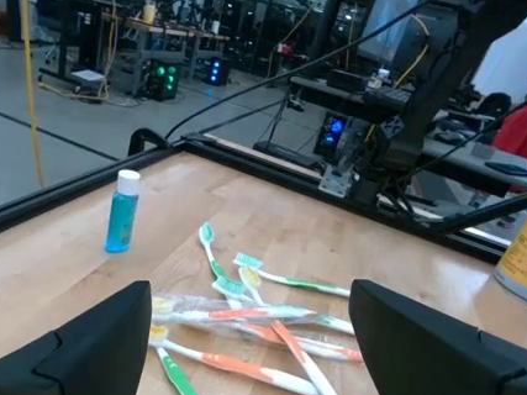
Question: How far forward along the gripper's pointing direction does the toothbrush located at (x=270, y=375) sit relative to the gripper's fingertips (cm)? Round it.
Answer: 17 centimetres from the fingertips.

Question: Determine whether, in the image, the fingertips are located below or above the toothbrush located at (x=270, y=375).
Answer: In the image, the fingertips are above the toothbrush located at (x=270, y=375).

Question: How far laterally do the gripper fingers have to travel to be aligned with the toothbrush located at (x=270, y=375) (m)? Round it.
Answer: 0.04 metres right.

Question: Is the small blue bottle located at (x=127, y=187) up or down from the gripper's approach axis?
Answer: It's down in the gripper's frame.

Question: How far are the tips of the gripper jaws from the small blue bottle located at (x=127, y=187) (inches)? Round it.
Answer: Approximately 13 inches.

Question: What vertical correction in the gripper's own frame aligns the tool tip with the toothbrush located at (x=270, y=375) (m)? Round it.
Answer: Move the gripper 0.17 metres down.

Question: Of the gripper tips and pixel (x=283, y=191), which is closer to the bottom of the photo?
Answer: The gripper tips are nearer the bottom of the photo than pixel (x=283, y=191).

